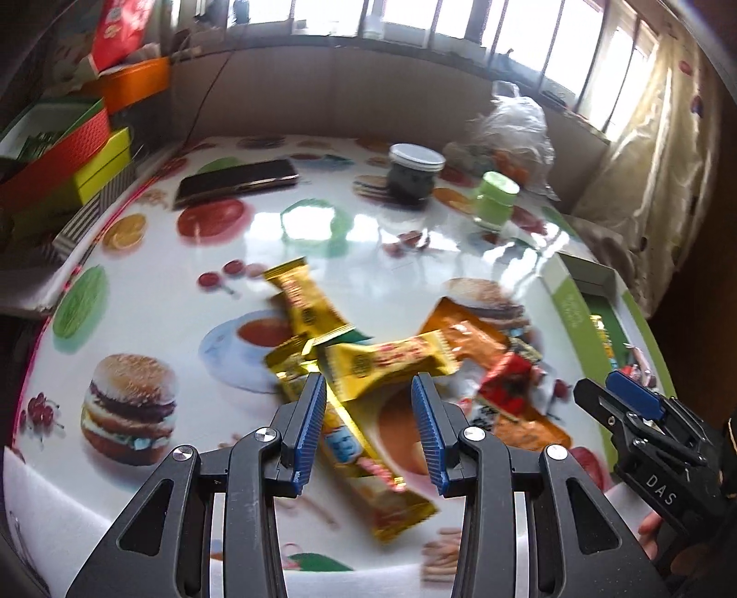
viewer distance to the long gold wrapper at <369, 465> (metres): 0.128
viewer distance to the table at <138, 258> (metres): 0.215
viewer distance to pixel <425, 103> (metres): 0.457
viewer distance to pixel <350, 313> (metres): 0.216
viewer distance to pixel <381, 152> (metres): 0.450
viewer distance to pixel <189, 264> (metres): 0.221
